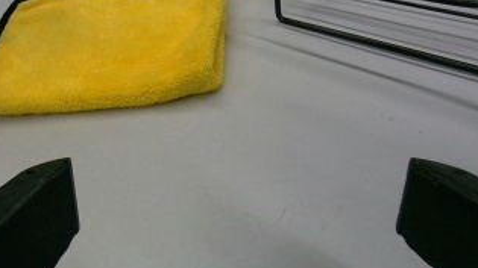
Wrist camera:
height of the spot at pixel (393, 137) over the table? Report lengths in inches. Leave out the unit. 0.0
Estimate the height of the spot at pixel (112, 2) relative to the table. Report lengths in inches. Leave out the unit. 0.8
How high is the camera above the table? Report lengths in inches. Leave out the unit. 5.6
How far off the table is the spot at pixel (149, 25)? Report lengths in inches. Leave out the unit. 0.7
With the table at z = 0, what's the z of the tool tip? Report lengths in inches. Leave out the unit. 2.0
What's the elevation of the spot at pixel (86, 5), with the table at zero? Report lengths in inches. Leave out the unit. 0.9
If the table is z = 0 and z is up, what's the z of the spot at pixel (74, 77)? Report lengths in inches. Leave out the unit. 0.6
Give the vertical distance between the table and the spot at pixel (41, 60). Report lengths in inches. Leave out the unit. 0.6
